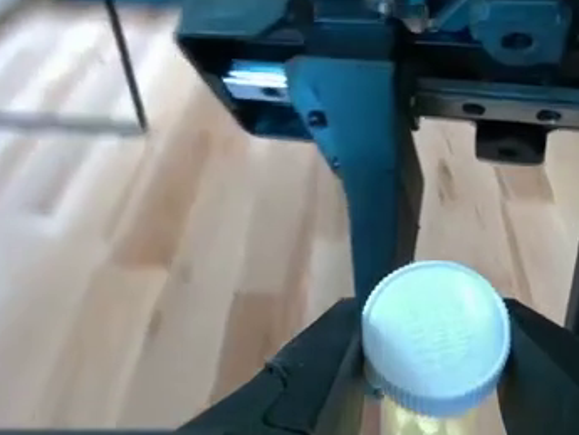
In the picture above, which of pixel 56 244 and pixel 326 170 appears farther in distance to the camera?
pixel 326 170

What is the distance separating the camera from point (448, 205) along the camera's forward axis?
1.231 feet

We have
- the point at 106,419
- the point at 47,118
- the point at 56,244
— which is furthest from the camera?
the point at 47,118

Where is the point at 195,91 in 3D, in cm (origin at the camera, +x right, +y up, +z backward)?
(-7.9, 11.0, -49.9)

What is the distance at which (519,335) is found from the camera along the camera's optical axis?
0.08 m

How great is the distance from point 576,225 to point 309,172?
0.644ft

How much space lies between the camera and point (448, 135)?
1.420ft

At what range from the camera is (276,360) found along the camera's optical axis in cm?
7.8

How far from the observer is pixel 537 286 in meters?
0.32

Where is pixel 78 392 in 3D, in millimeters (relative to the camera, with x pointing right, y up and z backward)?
(-106, -89, -297)

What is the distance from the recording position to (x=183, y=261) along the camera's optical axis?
0.36 metres

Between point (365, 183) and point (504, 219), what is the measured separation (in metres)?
0.26

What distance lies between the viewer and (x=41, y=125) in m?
0.47

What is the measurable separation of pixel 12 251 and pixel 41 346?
0.08 metres

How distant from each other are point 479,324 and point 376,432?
0.649 feet

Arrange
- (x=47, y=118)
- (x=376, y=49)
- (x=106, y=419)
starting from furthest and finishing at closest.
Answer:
(x=47, y=118), (x=106, y=419), (x=376, y=49)

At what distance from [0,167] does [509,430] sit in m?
0.43

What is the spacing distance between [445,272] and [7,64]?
55.1 cm

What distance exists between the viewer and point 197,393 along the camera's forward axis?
0.29m

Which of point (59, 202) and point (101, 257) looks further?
point (59, 202)

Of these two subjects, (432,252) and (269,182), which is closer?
(432,252)

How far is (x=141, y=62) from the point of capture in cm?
53.9

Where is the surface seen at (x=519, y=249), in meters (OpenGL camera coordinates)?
(0.152, -0.021, -0.340)
